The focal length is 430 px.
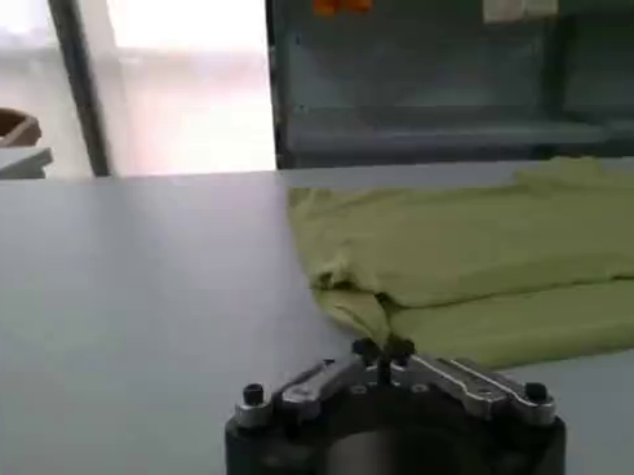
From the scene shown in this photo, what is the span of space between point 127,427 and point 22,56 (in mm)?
1782

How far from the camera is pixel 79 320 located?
10.35 inches

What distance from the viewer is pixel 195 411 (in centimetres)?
19.2

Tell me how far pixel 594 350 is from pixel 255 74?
152.5 centimetres

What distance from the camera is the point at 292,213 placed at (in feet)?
1.320

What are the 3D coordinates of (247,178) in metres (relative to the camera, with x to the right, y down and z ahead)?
(-0.082, -0.070, 0.520)

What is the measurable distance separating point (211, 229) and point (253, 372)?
19.6cm

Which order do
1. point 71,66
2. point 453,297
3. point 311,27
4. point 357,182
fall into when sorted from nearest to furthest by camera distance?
1. point 453,297
2. point 357,182
3. point 311,27
4. point 71,66

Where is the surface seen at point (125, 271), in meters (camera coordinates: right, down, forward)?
(-0.136, 0.025, 0.317)

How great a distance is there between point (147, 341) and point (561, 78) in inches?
61.05

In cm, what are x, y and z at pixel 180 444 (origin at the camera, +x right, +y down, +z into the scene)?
(-5.5, 8.4, 17.6)

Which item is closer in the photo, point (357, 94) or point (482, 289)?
point (482, 289)

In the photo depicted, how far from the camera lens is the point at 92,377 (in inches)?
8.51

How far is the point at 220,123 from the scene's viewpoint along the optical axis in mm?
1613

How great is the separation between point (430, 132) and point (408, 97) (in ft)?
1.223

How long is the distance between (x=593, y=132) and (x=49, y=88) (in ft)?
5.857

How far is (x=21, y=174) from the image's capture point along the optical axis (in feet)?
2.082

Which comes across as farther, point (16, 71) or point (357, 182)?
point (16, 71)

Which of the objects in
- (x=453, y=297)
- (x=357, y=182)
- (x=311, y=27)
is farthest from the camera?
(x=311, y=27)

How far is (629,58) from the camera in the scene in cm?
130.2

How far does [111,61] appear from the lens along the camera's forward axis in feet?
5.048

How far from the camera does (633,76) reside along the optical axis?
1330 millimetres

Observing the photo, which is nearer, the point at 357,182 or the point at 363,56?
the point at 357,182
